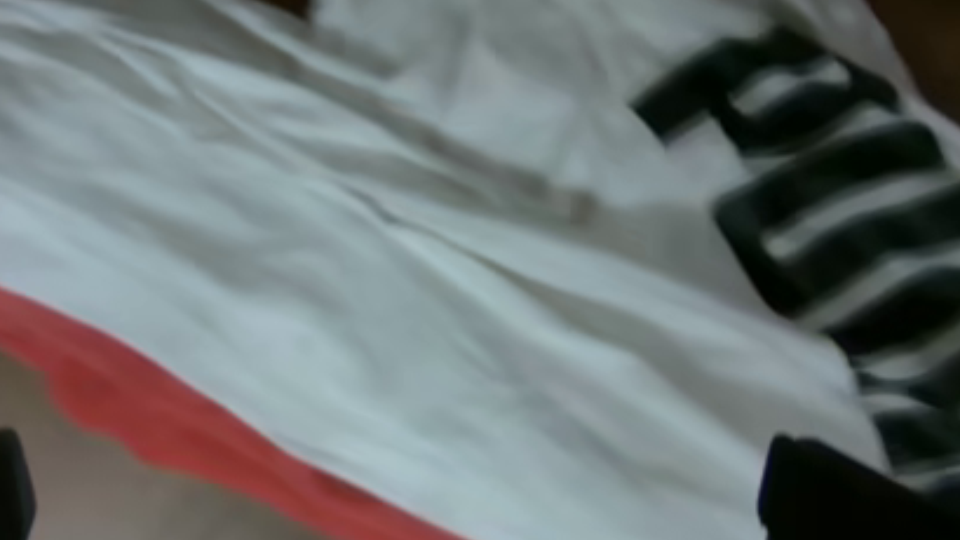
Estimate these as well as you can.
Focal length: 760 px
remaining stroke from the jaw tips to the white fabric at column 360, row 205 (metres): 0.174
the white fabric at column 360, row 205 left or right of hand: left
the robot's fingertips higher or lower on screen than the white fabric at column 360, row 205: lower
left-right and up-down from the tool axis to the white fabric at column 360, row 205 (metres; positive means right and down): [-0.020, 0.047]
